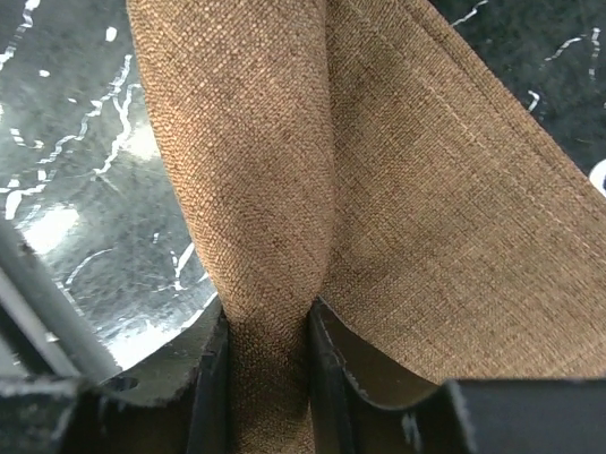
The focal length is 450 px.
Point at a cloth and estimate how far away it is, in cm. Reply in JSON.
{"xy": [353, 163], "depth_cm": 13.2}
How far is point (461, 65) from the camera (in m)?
0.119
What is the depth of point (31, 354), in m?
0.198
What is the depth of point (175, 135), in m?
0.108
